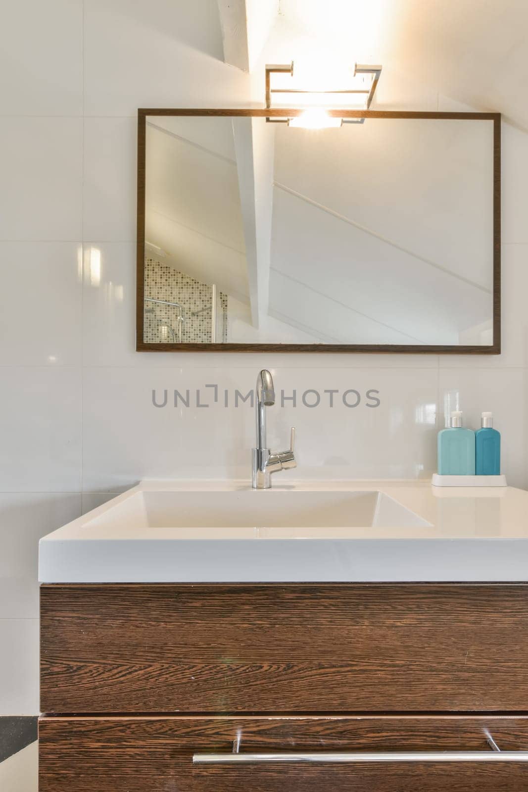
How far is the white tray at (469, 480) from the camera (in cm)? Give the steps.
Edges: (431, 481), (506, 481)
Real size ≈ 17.9 cm
Size in pixels = 506 - 431 = 75 px
Focal length ≈ 530 px
Distance from the camera = focal length · real size / size in pixels = 530 · 17.9 / 75 = 126.5 cm
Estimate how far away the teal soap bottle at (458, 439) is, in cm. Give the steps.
Edges: (456, 411), (456, 476)
Real size ≈ 15.6 cm
Size in pixels = 476 - 411 = 65 px
Distance from the camera = focal length · real size / size in pixels = 530 · 15.6 / 65 = 127.2 cm
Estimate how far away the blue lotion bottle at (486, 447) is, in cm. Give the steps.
Edges: (487, 411), (487, 476)
Real size ≈ 15.4 cm
Size in pixels = 476 - 411 = 65 px
Distance from the camera = focal length · real size / size in pixels = 530 · 15.4 / 65 = 125.6 cm
